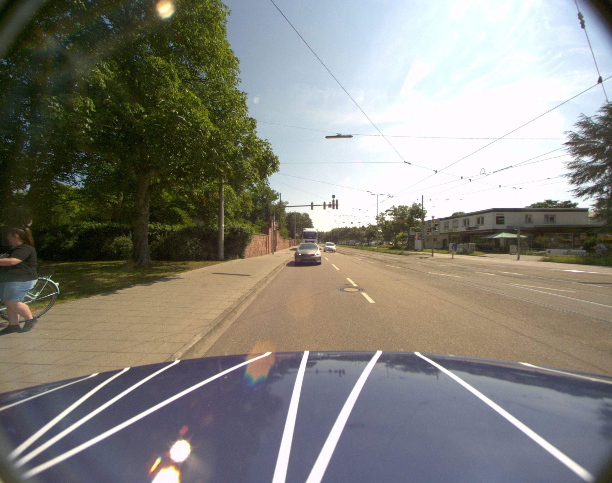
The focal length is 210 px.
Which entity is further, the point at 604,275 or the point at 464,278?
the point at 604,275

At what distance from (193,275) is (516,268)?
19350mm

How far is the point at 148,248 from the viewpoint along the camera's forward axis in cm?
1390

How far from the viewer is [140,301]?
5285 millimetres

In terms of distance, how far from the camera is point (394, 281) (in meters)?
8.95

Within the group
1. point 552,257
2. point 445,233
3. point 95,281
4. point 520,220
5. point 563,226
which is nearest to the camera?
point 95,281

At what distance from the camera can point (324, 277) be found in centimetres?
989

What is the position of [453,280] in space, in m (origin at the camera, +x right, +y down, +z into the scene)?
(6.54, 1.64, 9.61)

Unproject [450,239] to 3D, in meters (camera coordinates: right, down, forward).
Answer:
(31.51, -1.02, 47.16)

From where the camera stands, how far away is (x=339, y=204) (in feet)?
75.9

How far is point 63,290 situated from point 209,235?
8.80 meters

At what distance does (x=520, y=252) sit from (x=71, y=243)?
43.8m

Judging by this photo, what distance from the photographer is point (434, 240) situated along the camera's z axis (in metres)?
53.7

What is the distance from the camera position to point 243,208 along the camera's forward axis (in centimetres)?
2342

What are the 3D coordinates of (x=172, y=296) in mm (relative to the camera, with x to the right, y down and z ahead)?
(-3726, 1450, 5966)

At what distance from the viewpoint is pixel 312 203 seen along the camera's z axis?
24176mm

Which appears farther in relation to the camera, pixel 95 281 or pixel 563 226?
pixel 563 226

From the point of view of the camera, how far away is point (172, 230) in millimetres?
14054

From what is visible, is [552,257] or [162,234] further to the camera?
[552,257]

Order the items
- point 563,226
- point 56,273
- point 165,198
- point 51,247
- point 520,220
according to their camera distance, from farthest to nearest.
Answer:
point 520,220, point 563,226, point 165,198, point 51,247, point 56,273

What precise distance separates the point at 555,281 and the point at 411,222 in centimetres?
4106

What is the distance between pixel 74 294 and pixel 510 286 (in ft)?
47.1

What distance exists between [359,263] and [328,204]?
28.6ft
